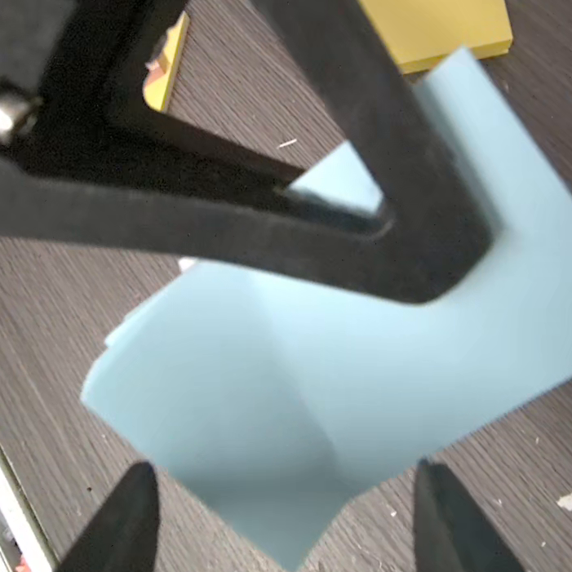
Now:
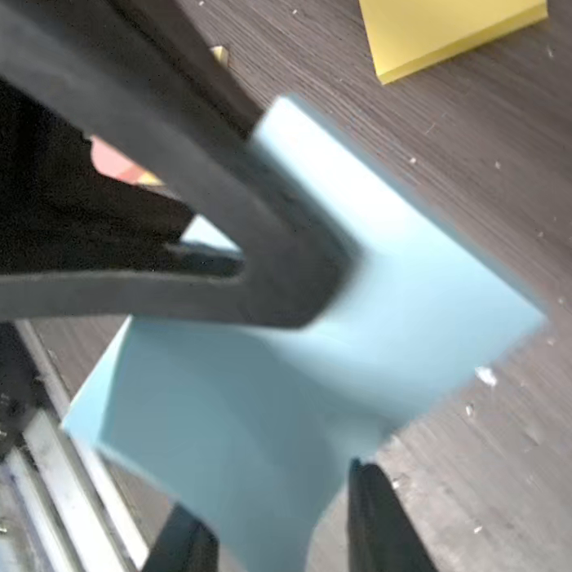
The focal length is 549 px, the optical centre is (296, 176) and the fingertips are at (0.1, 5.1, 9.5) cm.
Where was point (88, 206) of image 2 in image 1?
[155, 137]
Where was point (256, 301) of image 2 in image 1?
[386, 265]
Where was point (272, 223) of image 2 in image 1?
[437, 177]
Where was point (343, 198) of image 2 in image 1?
[498, 167]
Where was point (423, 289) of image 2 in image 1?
[550, 281]
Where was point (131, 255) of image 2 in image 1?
[239, 193]
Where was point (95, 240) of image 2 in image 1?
[189, 170]
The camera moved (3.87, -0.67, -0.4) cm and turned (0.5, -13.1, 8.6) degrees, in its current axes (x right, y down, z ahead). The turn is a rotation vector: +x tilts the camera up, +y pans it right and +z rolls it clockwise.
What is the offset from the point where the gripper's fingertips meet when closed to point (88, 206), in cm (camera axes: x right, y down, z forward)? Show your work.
Match in image 1: (155, 137)
Lens distortion: small
Without the rotation = (155, 137) rotated by (-0.5, 13.1, -8.6) degrees = (279, 155)
Shift in x = 279 - 88 = 191 px
Pixels from centre = 279 - 296 = -17 px
Depth = (focal length × move right - pixels from centre × move ahead) / shift = (549 × 3.87 - (-17) × (-0.4)) / 191 = (2124.63 - 6.8) / 191 = 2117.83 / 191 = 11.1 cm
Right of the camera = (x - centre x) × depth / focal length = (88 - 296) × 11.1 / 549 = -4.2 cm
Down from the camera = (y - centre y) × depth / focal length = (206 - 176) × 11.1 / 549 = 0.6 cm
From the fingertips = (right, down, depth) - fingertips = (-4.2, 0.6, 11.1) - (0.1, 5.1, 9.5) = (-4.3, -4.5, 1.6) cm
Would closing now pinch that exact spot? no
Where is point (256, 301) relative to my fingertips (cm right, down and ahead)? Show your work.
Match in image 1: (386, 265)
Lens distortion: small
Without the rotation = (386, 265) rotated by (-0.5, 13.1, -8.6) degrees = (536, 251)
Shift in x = 536 - 256 = 280 px
Pixels from centre = 536 - 296 = 240 px
Depth = (focal length × move right - pixels from centre × move ahead) / shift = (549 × 3.87 - 240 × (-0.4)) / 280 = (2124.63 - (-96)) / 280 = 2220.63 / 280 = 7.9 cm
Right of the camera = (x - centre x) × depth / focal length = (256 - 296) × 7.9 / 549 = -0.6 cm
Down from the camera = (y - centre y) × depth / focal length = (301 - 176) × 7.9 / 549 = 1.8 cm
From the fingertips = (right, down, depth) - fingertips = (-0.6, 1.8, 7.9) - (0.1, 5.1, 9.5) = (-0.7, -3.3, -1.6) cm
Would closing now pinch that exact spot? no
